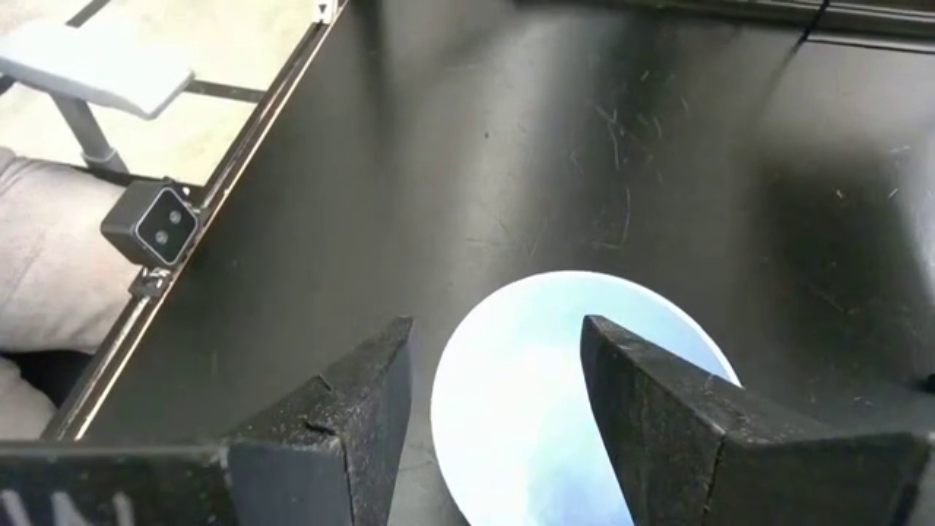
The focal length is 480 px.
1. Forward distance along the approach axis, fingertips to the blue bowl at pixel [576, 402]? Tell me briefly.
5.8 in.
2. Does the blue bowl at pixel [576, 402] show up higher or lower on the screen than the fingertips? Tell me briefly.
The blue bowl at pixel [576, 402] is lower in the photo.
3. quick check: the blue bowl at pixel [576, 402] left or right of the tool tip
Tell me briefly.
From what I can see, right.
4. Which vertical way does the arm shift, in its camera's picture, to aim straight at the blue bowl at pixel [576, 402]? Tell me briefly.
Down, in the camera frame.
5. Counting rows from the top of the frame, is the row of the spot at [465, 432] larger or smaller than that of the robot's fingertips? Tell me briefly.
The row number is larger for the spot at [465, 432].
